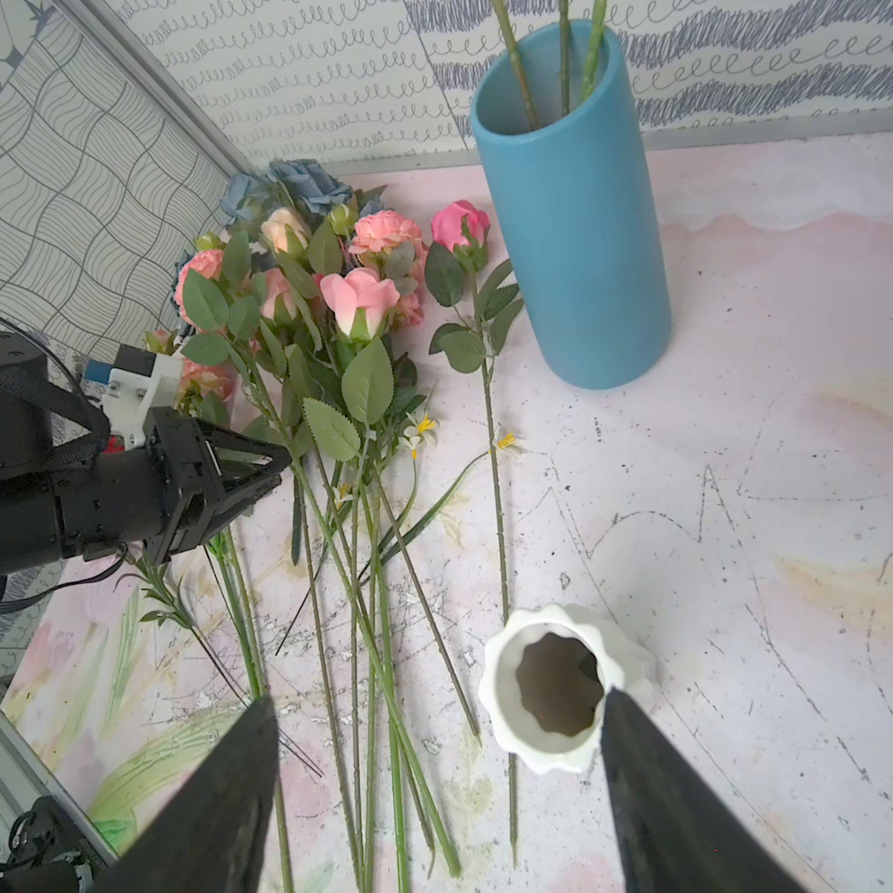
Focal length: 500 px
To get to the blue vase at (566, 175) in this view, which way must the pink flower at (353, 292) slide, left or right?
Answer: Right
Gripper needs to line up with the small white vase at (566, 621). Right or left?
Answer: Right
When the small white vase at (566, 621) is the comparison point, does the pink flower sit closer to the camera or farther from it?
Answer: Farther
In camera depth, does carrying the pink flower to the blue vase at (566, 175) take it farther from the lens or closer to the lens?
Answer: Closer
Is the pink flower located up or down from the small white vase at (566, 621), as seen in the picture?
Answer: Up
